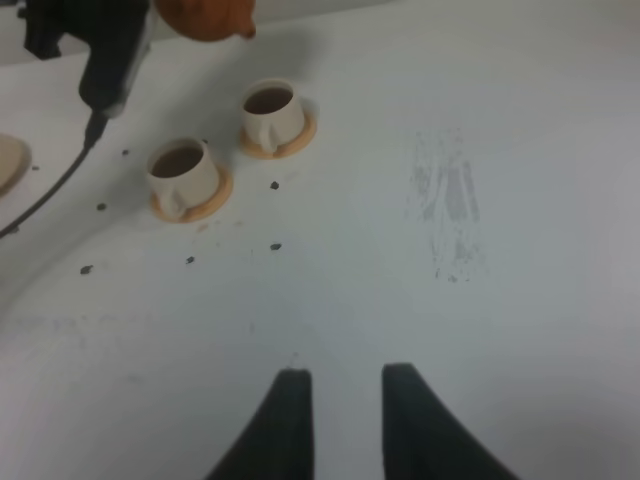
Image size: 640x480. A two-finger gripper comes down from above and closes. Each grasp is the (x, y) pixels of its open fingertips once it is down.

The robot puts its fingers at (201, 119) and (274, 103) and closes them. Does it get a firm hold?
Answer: No

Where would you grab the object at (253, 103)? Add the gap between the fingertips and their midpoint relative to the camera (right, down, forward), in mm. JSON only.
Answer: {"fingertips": [[239, 142], [306, 103]], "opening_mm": 75, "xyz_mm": [-42, -113, 564]}

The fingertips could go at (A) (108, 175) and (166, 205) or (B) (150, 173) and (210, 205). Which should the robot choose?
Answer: B

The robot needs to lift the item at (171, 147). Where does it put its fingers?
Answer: [[145, 203], [229, 166]]

